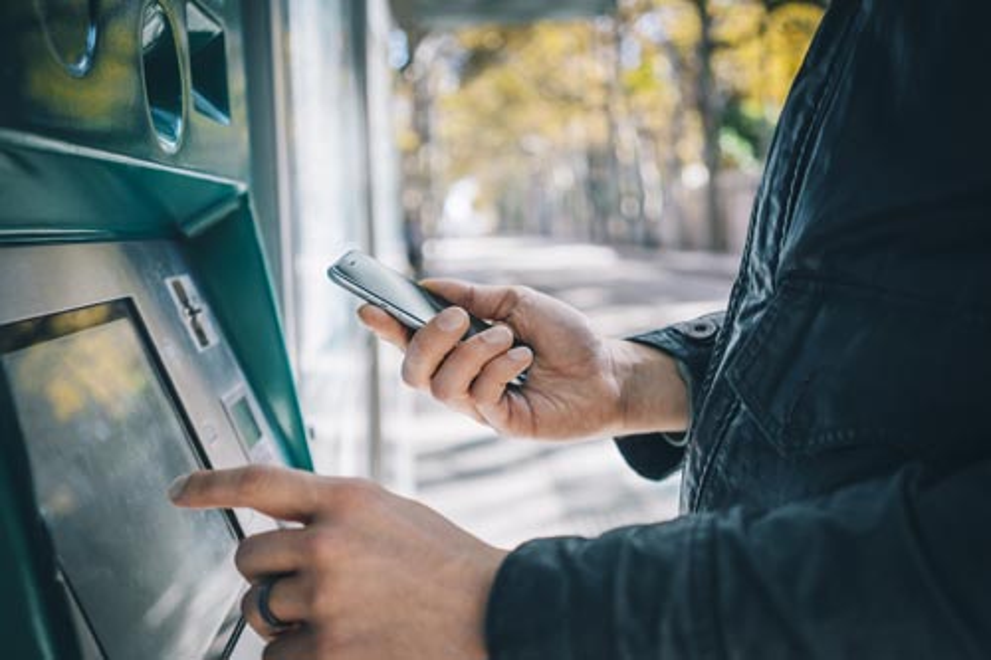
the smartphone located at (395, 294) depth from viewpoint: 84.1cm
